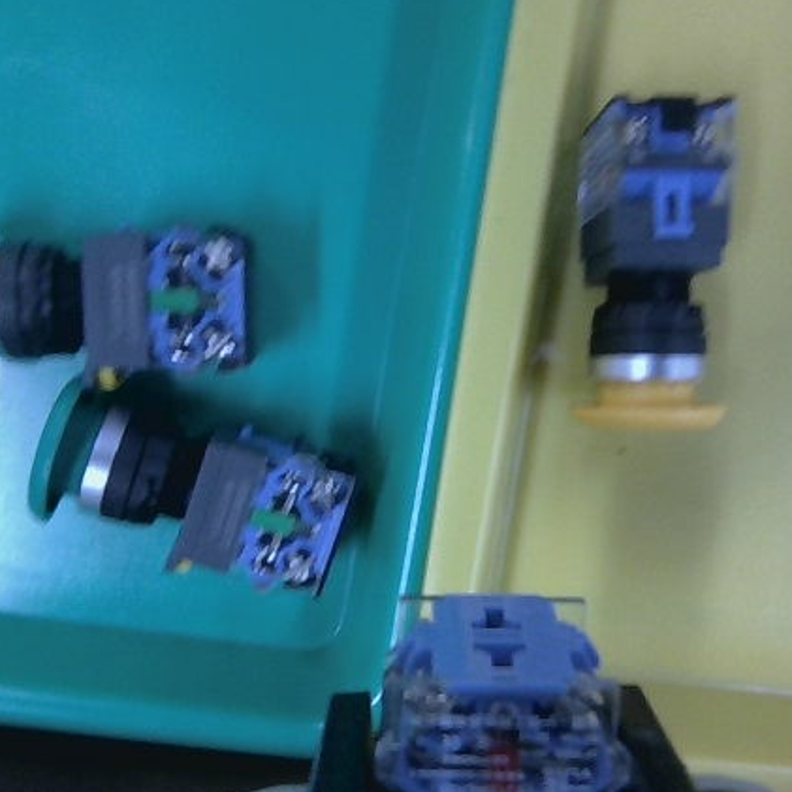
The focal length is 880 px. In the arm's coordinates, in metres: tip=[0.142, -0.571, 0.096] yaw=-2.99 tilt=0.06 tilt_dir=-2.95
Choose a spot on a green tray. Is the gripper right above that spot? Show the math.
Green tray: at (309, 113)
Where the gripper would land: (442, 587)
Gap right in the image ≈ -0.034 m
Gap up in the image ≈ 0.132 m
Image right, in the arm's axes = (cos(yaw), sin(yaw)) = (cos(-2.99), sin(-2.99)) = (-0.989, -0.151)
Image up, in the arm's axes = (-sin(yaw), cos(yaw)) = (0.151, -0.989)
Move = gap right × image right + gap up × image up = -0.034 × (-0.989, -0.151) + 0.132 × (0.151, -0.989) = (0.054, -0.125) m
New position = tip + move = (0.142, -0.571) + (0.054, -0.125) = (0.196, -0.696) m
Length of the move = √(0.054² + (-0.125)²) = 0.136 m
Lined up (within 0.02 m)? 0.136 ≥ 0.02, so no
